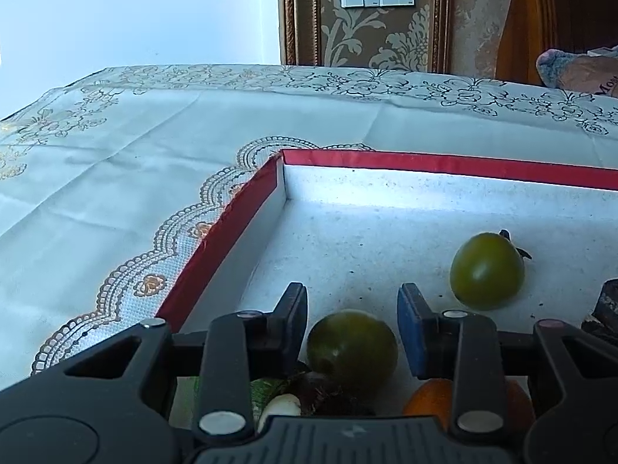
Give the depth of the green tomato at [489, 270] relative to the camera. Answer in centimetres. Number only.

18.2

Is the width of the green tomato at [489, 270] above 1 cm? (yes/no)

yes

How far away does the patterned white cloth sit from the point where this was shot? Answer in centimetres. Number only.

24.3

